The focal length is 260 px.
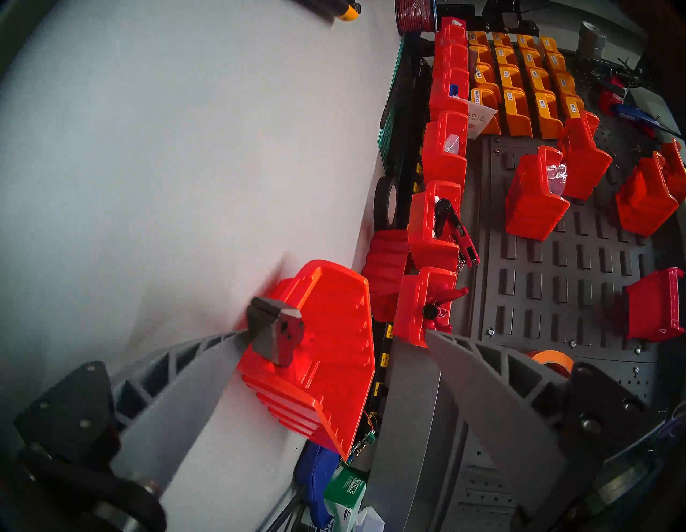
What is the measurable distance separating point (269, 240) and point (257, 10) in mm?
165

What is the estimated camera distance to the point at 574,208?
18.49 inches

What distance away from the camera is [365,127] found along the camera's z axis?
38.7cm

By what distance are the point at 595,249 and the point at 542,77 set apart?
18.13 inches

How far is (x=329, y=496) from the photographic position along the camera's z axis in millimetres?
344

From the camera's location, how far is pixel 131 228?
10.6 cm

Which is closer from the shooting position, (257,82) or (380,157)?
(257,82)

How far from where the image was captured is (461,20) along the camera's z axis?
0.554 metres

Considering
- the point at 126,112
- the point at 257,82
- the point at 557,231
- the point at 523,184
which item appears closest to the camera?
the point at 126,112

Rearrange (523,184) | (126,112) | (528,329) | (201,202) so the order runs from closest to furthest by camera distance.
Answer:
(126,112)
(201,202)
(523,184)
(528,329)

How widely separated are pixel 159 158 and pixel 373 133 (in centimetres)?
38.5

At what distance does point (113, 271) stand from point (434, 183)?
38.8 cm

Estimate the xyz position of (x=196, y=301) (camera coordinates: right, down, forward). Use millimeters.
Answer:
(-82, 22, 146)

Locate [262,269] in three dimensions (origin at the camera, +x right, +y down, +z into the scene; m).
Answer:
(-0.059, 0.004, 0.201)

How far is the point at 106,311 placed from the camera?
0.099 meters

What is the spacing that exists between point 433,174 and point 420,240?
0.527 feet

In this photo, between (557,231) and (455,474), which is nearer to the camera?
(455,474)

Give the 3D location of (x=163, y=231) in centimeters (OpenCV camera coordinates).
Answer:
(-8.7, -1.6, 12.2)

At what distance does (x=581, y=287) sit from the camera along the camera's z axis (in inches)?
16.54

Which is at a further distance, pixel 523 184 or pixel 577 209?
pixel 577 209

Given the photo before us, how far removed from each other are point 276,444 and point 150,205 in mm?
256

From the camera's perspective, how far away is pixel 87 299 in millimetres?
90

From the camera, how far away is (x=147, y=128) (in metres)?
0.104
